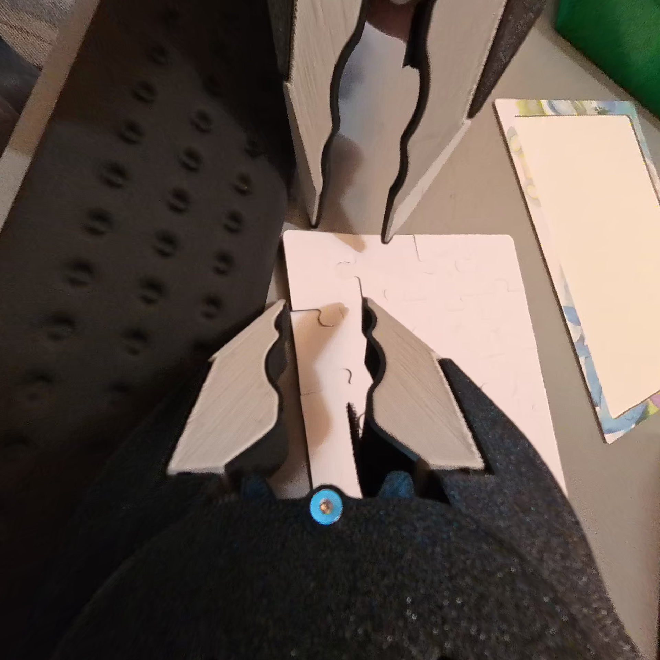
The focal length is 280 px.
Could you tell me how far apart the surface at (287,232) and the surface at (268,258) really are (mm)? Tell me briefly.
I get 23 millimeters.
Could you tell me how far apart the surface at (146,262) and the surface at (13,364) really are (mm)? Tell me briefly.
I get 56 millimeters.
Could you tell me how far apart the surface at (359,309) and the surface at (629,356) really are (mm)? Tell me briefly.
I get 265 millimeters.
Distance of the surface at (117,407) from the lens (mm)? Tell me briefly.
Its depth is about 107 millimeters.
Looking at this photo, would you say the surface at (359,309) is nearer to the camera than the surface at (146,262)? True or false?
false
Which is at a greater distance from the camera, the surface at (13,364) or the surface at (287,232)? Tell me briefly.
The surface at (287,232), it's more distant.
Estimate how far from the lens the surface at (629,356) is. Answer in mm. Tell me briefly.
Maybe 250 millimeters.
